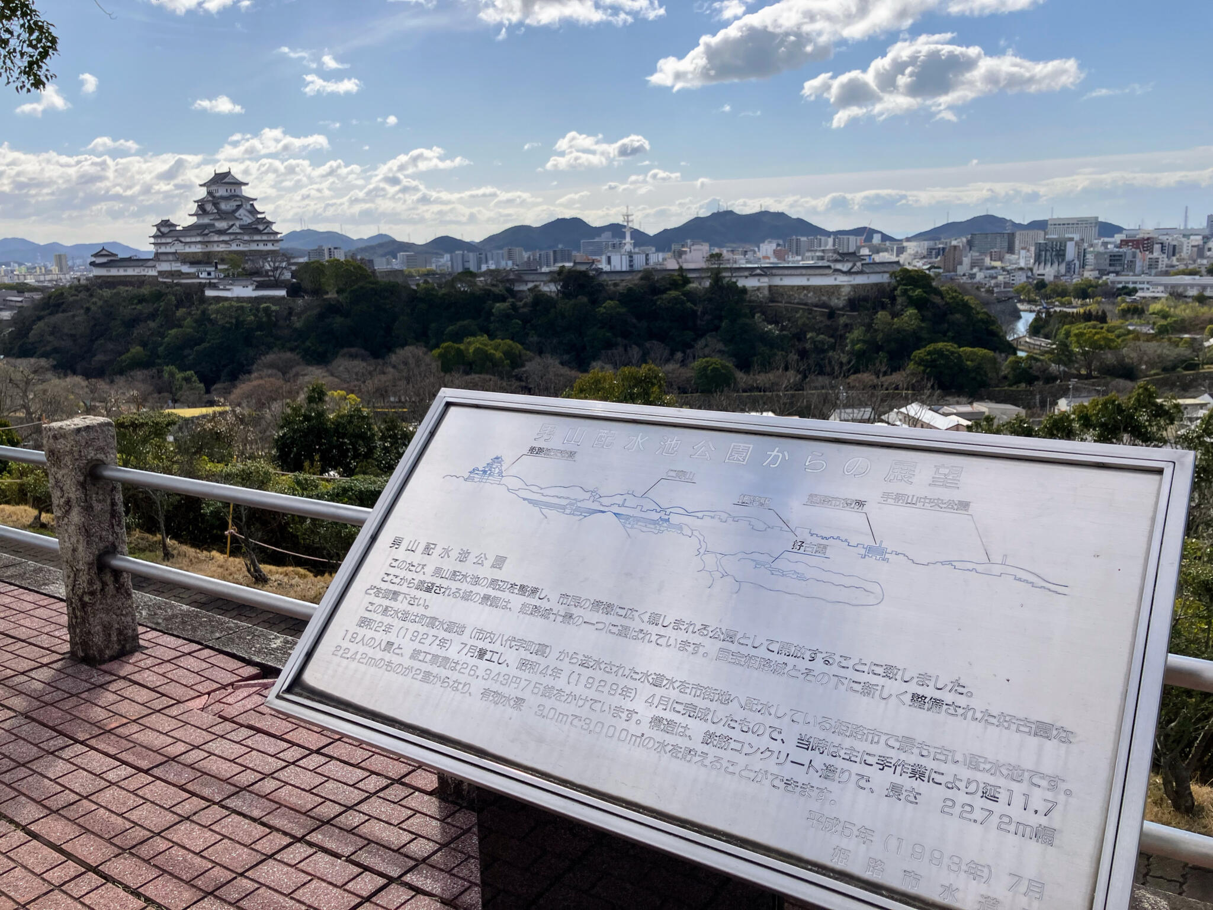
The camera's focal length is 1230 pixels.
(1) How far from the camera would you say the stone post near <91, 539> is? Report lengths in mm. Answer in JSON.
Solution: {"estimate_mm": 4137}
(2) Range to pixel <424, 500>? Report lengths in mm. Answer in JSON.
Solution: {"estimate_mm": 3158}
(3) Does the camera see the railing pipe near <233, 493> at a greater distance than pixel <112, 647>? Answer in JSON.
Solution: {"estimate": false}
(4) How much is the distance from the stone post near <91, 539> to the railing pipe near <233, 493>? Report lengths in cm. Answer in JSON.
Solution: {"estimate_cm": 74.3}
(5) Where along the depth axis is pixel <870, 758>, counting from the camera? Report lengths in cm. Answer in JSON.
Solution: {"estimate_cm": 245.5}
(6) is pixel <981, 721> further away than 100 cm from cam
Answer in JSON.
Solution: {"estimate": true}
